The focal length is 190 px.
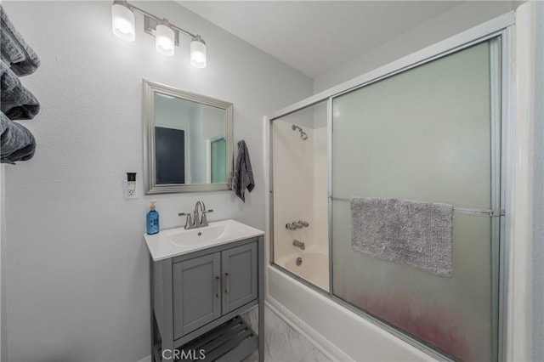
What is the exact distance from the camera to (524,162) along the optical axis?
1.16 feet

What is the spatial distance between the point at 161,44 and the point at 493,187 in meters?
1.89

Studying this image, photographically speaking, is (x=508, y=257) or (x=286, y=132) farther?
(x=286, y=132)

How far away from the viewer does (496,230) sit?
81 cm

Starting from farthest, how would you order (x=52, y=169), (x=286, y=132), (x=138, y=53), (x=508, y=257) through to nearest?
(x=286, y=132)
(x=138, y=53)
(x=52, y=169)
(x=508, y=257)

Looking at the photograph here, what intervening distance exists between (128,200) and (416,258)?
167cm

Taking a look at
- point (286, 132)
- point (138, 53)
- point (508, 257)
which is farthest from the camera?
point (286, 132)

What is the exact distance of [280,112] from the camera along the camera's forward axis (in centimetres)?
176

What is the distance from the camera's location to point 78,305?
1.06m

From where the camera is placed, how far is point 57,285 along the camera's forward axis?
1.01 metres

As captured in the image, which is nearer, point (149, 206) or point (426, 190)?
point (426, 190)

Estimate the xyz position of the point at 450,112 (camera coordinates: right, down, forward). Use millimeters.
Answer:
(864, -330, 939)

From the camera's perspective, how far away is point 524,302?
13.2 inches

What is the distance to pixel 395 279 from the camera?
1.12 meters

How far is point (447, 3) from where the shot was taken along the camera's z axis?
1.40 metres

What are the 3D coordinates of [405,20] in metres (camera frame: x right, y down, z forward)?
(1.06, -1.27, 1.54)

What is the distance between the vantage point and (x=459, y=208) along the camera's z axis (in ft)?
3.00

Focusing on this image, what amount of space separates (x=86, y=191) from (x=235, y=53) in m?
1.49

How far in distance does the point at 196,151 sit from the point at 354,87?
118 cm

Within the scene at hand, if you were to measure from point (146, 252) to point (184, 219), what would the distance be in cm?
29

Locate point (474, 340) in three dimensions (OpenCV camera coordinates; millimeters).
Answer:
(919, 722, 882)

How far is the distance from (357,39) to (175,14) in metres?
1.49
